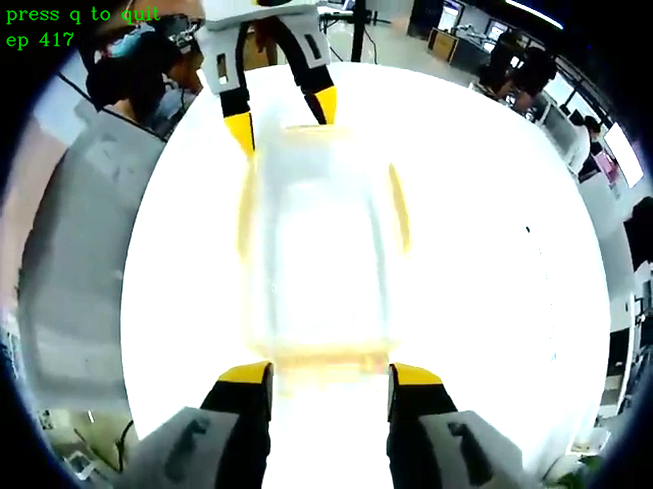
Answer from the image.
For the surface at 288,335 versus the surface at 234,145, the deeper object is the surface at 234,145.
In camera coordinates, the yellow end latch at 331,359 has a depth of 17.1 centimeters.
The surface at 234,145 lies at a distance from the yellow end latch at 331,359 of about 28.7 centimeters.
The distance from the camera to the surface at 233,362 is 16.6 centimeters.
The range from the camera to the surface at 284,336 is 17.6 centimeters.
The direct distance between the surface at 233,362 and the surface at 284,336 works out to 5.6 centimeters.
